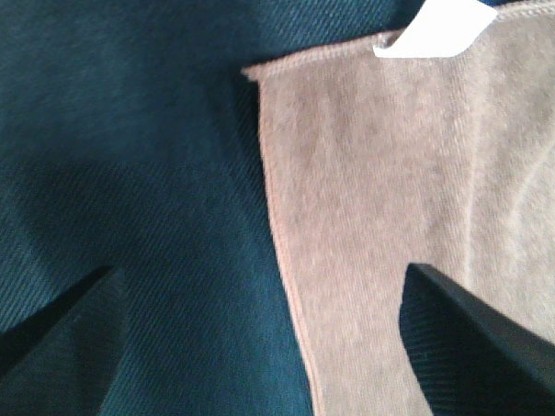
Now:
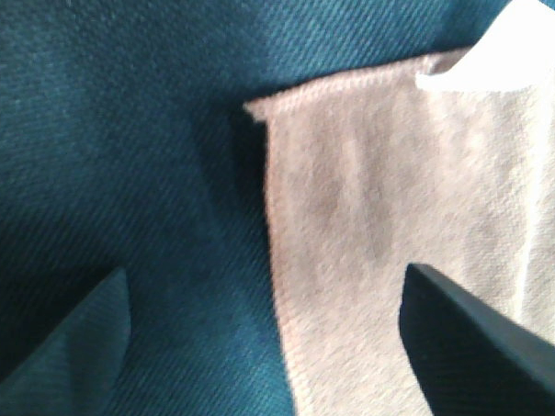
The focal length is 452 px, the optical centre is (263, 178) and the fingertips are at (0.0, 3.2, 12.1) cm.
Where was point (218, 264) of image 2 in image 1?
[226, 192]
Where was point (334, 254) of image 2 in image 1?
[314, 188]
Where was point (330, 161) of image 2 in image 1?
[309, 114]
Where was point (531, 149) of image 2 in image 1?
[469, 105]
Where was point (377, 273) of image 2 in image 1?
[349, 203]
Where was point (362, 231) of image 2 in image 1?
[336, 169]
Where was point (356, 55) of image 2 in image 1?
[327, 35]
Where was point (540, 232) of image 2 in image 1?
[485, 175]
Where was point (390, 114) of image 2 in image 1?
[354, 78]
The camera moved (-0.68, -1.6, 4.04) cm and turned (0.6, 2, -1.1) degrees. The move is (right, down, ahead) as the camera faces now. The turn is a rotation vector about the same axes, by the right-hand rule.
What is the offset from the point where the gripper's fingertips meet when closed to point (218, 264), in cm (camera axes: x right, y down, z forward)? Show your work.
Same point in image 1: (226, 192)
Lens distortion: small
Without the rotation = (226, 192) rotated by (-0.6, -2, 1.1) degrees = (210, 196)
Disparity in y = 196 − 264 = -68 px
Pixels from centre = 196 − 178 = 18 px
Depth = (focal length × move down − pixels from centre × move ahead) ÷ disparity = (452 × (-1.6) − 18 × 4.04) ÷ (-68) = (-723.2 − 72.72) ÷ (-68) = -795.92 ÷ (-68) = 11.7 cm
Right of the camera = (x − centre x) × depth ÷ focal length = (218 − 263) × 11.7 ÷ 452 = -1.2 cm
Down from the camera = (y − centre y) × depth ÷ focal length = (264 − 178) × 11.7 ÷ 452 = 2.2 cm
From the fingertips = (right, down, depth) − fingertips = (-1.2, 2.2, 11.7) − (0.0, 3.2, 12.1) = (-1.2, -1.0, -0.4) cm
If I closed now, would that point be between the fingertips? yes
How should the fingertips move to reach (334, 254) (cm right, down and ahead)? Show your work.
Same point in image 1: (314, 188)
Lens distortion: small
Without the rotation = (314, 188) rotated by (-0.6, -2, 1.1) degrees = (298, 194)
Disparity in y = 194 − 254 = -60 px
Pixels from centre = 194 − 178 = 16 px
Depth = (focal length × move down − pixels from centre × move ahead) ÷ disparity = (452 × (-1.6) − 16 × 4.04) ÷ (-60) = (-723.2 − 64.64) ÷ (-60) = -787.84 ÷ (-60) = 13.1 cm
Right of the camera = (x − centre x) × depth ÷ focal length = (334 − 263) × 13.1 ÷ 452 = 2.1 cm
Down from the camera = (y − centre y) × depth ÷ focal length = (254 − 178) × 13.1 ÷ 452 = 2.2 cm
From the fingertips = (right, down, depth) − fingertips = (2.1, 2.2, 13.1) − (0.0, 3.2, 12.1) = (2.1, -1.0, 1.0) cm
If I closed now, would that point be between the fingertips? maybe
